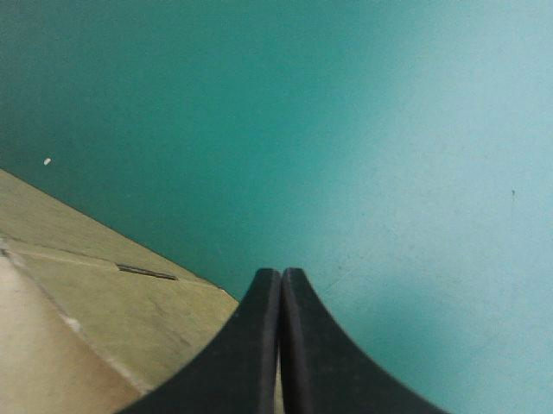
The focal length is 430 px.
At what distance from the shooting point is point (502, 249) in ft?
0.856

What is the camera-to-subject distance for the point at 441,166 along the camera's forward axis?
11.14 inches

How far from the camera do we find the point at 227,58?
350 millimetres

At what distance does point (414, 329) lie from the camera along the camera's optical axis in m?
0.265

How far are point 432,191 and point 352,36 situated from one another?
5.24 inches

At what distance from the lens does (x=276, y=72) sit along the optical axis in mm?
336

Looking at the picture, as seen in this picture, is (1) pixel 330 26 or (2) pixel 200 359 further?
(1) pixel 330 26

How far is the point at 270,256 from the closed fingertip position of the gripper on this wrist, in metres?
0.181

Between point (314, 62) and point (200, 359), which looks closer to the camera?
point (200, 359)

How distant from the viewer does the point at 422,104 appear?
0.973 feet

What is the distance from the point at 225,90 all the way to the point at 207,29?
0.061 m

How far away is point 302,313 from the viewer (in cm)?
9.2

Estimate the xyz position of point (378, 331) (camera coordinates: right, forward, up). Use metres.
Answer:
(0.065, 0.270, -0.091)

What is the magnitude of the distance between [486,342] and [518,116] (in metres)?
0.143

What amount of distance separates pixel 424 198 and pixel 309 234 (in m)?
0.080

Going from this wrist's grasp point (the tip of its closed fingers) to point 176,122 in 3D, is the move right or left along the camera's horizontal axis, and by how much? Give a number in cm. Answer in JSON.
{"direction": "left", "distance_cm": 8.2}

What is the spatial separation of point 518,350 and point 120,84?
35.3cm

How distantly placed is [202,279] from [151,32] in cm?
22.2

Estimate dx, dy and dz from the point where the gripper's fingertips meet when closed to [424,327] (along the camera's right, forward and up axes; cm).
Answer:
(9.0, 14.1, -5.4)

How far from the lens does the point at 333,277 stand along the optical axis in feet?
0.940

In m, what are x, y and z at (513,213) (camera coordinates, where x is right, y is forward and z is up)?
(0.146, 0.264, -0.016)

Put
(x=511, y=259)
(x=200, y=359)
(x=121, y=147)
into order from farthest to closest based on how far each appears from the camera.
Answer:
(x=121, y=147)
(x=511, y=259)
(x=200, y=359)

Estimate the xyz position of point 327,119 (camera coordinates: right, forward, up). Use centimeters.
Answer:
(3.8, 31.5, 5.0)

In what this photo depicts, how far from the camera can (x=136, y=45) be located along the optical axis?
379mm

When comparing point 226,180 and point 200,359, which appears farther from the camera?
point 226,180

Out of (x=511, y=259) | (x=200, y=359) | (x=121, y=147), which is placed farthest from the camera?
(x=121, y=147)

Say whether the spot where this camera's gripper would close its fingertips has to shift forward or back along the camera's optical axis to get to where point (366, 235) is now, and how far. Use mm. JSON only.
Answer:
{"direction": "forward", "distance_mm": 164}
